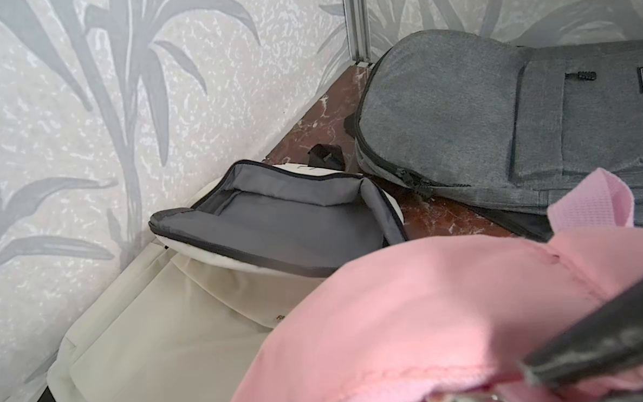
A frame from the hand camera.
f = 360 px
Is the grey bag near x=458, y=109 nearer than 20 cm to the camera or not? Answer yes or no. No
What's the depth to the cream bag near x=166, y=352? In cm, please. Roughly 37.1 cm
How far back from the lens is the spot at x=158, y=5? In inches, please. Roughly 17.5 in
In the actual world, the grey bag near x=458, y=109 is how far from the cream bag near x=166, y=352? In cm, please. Roughly 48.2 cm
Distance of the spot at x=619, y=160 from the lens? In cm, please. Roughly 41.3 cm
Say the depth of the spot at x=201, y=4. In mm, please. Roughly 491 mm
